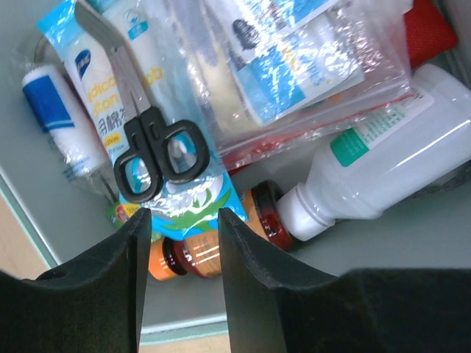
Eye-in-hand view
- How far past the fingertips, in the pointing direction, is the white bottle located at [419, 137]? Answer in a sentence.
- In the gripper's forward direction, the gap from the tips to the white bottle located at [419, 137] measures 1.7 cm.
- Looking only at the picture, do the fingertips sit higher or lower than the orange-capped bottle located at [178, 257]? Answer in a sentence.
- In the picture, the fingertips appear higher than the orange-capped bottle located at [178, 257].
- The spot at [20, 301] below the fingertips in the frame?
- Yes.
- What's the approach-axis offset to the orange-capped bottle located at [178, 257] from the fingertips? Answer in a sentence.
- The approach depth from the fingertips to the orange-capped bottle located at [178, 257] is about 1.0 cm.
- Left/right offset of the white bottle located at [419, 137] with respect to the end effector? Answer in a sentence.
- In the left-right direction, the white bottle located at [419, 137] is displaced from the claw by 10.1 cm to the right.
